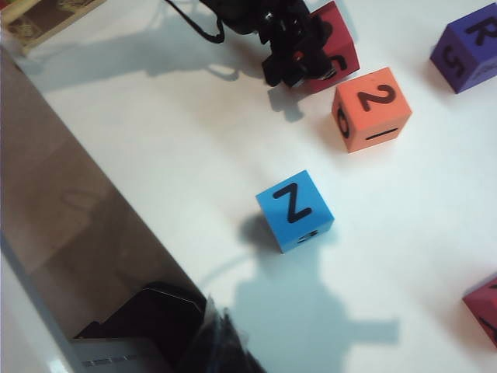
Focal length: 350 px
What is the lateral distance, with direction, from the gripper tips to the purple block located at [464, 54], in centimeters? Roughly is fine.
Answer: The side offset from the fingertips to the purple block located at [464, 54] works out to 20cm to the right.
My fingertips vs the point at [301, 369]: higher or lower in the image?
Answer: The fingertips are higher in the image.
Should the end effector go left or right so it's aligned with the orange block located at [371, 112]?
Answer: For alignment with the orange block located at [371, 112], the direction of travel is right.
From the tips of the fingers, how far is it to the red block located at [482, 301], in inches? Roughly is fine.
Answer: Measured from the fingertips, the red block located at [482, 301] is 10in away.
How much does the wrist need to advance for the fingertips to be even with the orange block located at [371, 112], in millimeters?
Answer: The forward offset of the orange block located at [371, 112] from the gripper's fingertips along the tool axis is 239mm.
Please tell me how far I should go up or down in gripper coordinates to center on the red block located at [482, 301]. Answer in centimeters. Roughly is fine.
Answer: The up/down offset of the red block located at [482, 301] from the tool axis, in the gripper's own frame, is 14cm down.
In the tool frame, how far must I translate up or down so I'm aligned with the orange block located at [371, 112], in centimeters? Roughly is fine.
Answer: The up/down move of the end effector in its own frame that lines it up with the orange block located at [371, 112] is 3cm down.
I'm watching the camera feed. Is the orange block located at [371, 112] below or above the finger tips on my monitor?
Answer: The orange block located at [371, 112] appears above the finger tips in the 2D image.
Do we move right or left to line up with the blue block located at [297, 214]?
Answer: The blue block located at [297, 214] is positioned to the gripper's right.
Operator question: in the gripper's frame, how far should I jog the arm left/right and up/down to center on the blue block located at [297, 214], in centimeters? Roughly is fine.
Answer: In the gripper's frame, pointing the fingers straight at the blue block located at [297, 214] calls for a shift of 4cm to the right and 9cm down.
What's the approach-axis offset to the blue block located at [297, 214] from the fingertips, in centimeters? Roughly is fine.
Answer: The along-axis distance from the fingertips to the blue block located at [297, 214] works out to 18cm.
